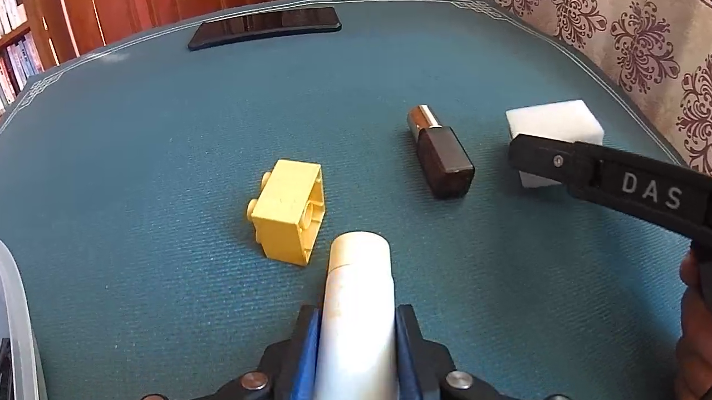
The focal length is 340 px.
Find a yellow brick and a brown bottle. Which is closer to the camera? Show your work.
Yellow brick: pixel (285, 216), depth ≈ 12.3 cm
Brown bottle: pixel (449, 171), depth ≈ 15.7 cm
Compare the depths: 12.3 < 15.7
Closer: yellow brick
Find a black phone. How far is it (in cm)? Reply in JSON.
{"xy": [282, 22], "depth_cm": 31.2}
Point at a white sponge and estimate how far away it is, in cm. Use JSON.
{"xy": [560, 120], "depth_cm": 15.4}
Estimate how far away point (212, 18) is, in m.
0.363
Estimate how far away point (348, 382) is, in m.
0.092
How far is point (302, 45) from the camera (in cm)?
28.9
